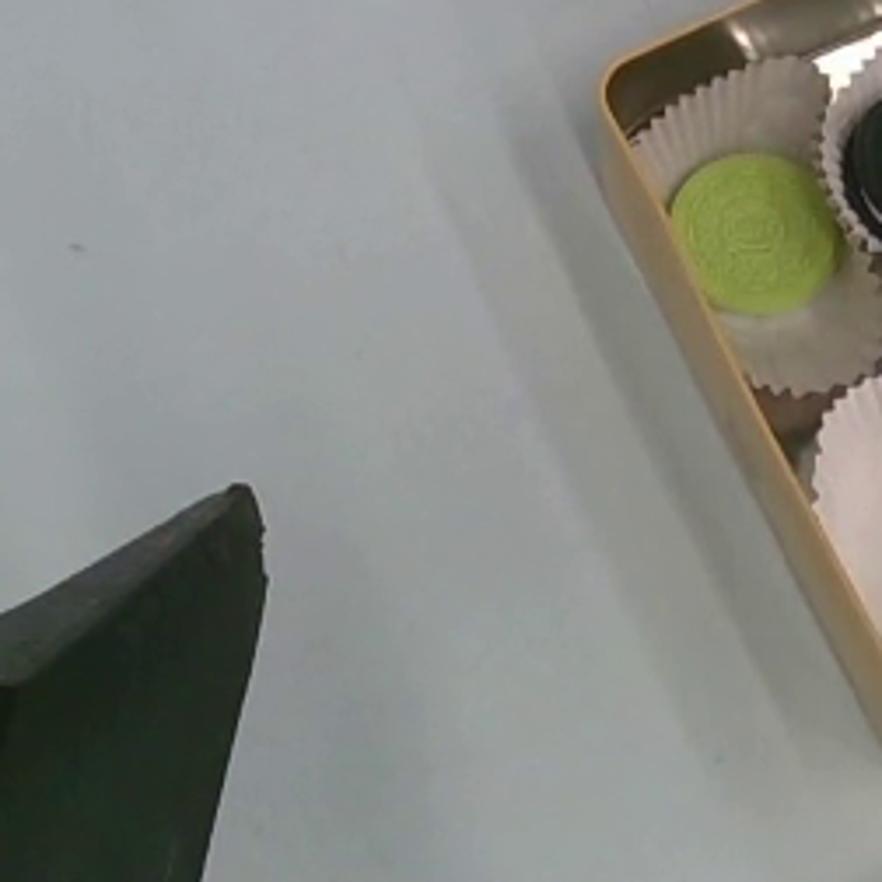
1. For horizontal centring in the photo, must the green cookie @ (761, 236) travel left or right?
left
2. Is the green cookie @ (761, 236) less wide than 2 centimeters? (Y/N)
N
